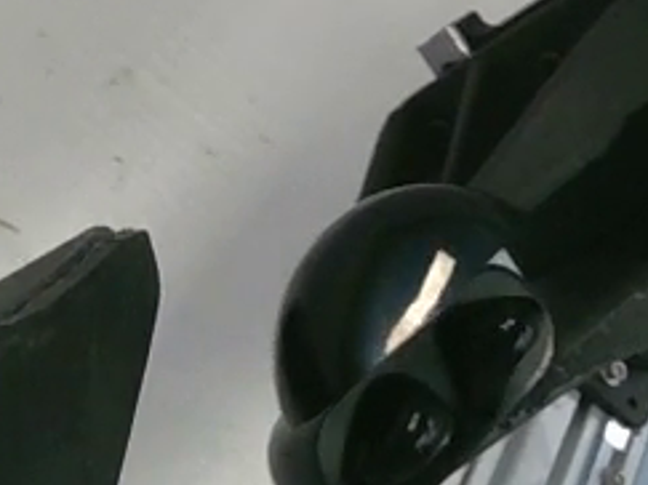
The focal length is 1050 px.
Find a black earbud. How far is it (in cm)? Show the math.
Location: (412, 326)
Edges: (273, 471), (511, 234)
Apparent span = sqrt((511 - 273)**2 + (471 - 234)**2) = 336 px
Physical span ~ 4.7 cm
Depth = focal length * physical span / apparent span = 1050 * 4.7 / 336 = 14.7 cm
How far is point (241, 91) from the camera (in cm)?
49.1
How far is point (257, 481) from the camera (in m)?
0.428
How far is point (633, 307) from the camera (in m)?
0.178
